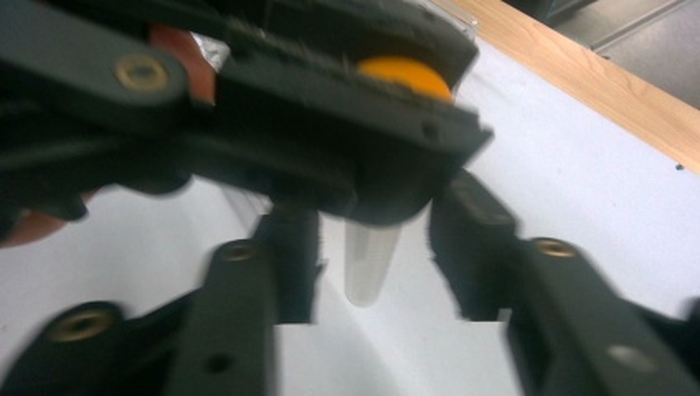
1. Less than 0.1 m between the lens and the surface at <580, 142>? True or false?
false
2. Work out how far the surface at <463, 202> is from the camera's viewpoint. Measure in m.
0.080 m
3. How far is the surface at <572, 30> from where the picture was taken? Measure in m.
1.540 m
